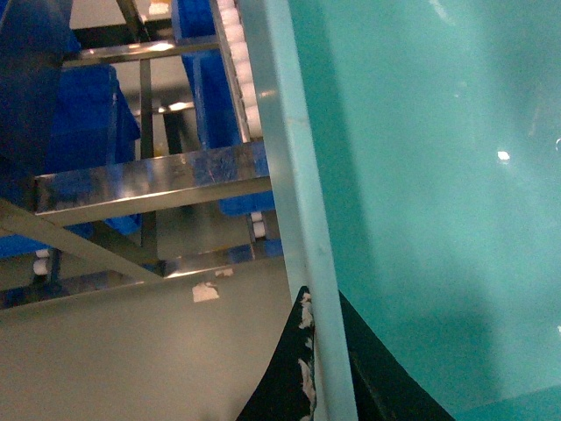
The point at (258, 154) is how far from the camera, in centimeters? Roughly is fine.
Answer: Maybe 33 centimeters.
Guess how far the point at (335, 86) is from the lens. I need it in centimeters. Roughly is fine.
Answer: 17 centimeters from the camera.
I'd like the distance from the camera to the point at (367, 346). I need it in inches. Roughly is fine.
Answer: Maybe 3 inches.
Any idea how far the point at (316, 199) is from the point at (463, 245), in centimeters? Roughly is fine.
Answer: Looks like 14 centimeters.
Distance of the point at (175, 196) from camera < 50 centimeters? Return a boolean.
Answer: True
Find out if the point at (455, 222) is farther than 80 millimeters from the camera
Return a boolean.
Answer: True
